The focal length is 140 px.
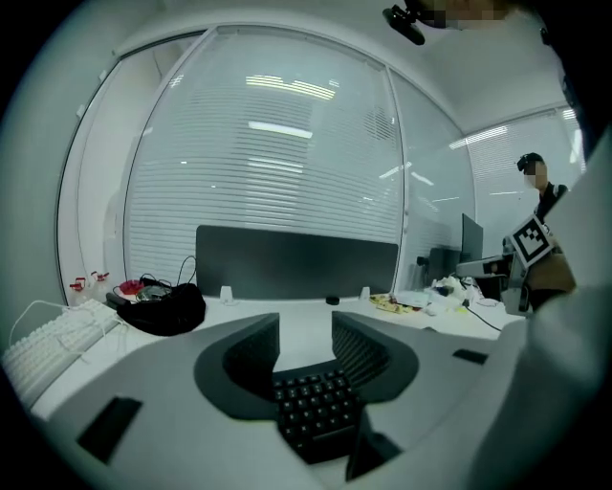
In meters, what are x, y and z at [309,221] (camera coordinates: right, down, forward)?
(0.006, -0.088, 0.511)

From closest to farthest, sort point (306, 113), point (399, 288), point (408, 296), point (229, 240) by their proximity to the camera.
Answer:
point (229, 240) → point (306, 113) → point (408, 296) → point (399, 288)

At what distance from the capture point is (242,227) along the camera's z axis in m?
0.450

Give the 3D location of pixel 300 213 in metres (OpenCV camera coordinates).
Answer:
(-0.025, -0.114, 0.500)

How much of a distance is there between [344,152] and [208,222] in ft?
1.906

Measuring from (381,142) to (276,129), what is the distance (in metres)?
0.497

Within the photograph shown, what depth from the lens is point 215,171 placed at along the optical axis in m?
0.410

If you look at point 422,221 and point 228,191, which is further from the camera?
point 422,221

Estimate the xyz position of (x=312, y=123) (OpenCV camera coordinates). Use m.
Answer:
(0.018, -0.496, 0.483)

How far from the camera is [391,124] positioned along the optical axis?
1.928 ft

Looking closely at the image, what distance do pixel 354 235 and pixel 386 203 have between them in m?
0.237

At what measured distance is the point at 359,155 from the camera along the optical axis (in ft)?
1.790

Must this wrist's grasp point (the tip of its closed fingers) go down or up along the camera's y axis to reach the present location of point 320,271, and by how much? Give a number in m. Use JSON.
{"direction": "down", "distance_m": 0.036}

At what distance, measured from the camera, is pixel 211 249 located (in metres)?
0.405

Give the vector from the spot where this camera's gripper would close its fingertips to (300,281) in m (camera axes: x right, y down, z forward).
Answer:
(-0.032, 0.071, 0.380)

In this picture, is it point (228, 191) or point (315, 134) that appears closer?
point (228, 191)

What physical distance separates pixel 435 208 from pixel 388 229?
17.87 inches

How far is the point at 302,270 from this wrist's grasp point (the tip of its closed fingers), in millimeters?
379

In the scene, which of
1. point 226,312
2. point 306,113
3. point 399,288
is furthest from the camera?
point 399,288

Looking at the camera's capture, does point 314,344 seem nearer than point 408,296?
Yes

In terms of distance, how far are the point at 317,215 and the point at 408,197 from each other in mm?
503

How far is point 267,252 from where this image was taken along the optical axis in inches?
17.74

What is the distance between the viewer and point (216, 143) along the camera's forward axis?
0.398 m

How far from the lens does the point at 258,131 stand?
43.4 centimetres

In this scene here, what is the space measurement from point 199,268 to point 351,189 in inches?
24.49

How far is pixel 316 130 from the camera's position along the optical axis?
49.0 centimetres

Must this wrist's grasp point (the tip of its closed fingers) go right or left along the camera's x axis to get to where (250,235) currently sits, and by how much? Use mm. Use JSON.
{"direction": "left", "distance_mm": 188}
